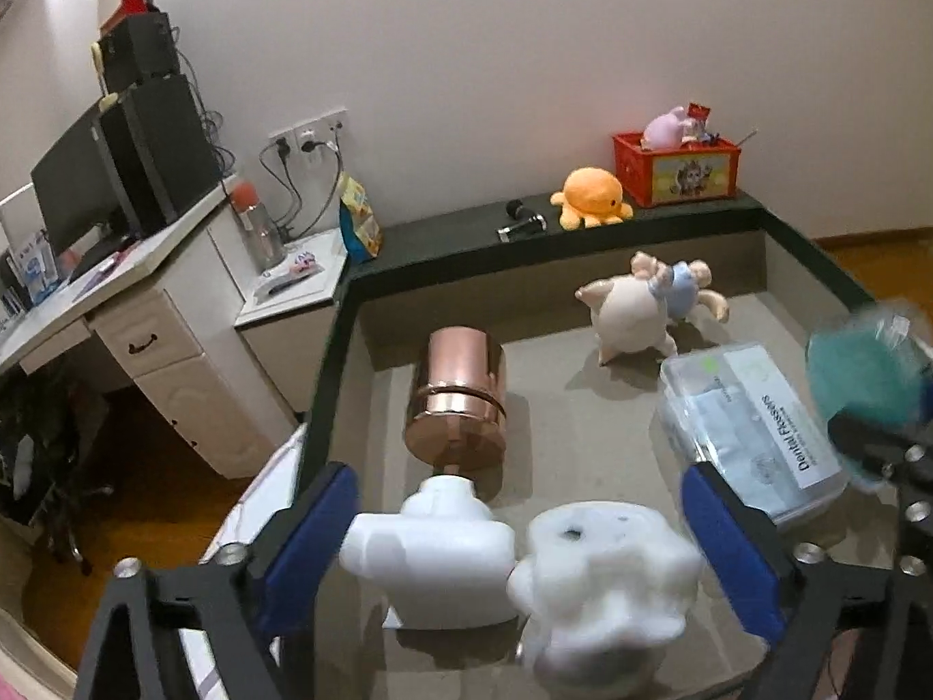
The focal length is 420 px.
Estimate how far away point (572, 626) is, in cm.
8.2
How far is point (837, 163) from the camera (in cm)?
123.0
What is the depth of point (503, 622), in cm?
13.5
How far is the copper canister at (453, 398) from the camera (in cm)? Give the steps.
Physical span ≈ 4.1 cm
Edges: (410, 398), (504, 398)
Span in pixels = 504 - 410 = 94 px
Depth = focal length × physical span / span in pixels = 420 × 4.1 / 94 = 18.3 cm
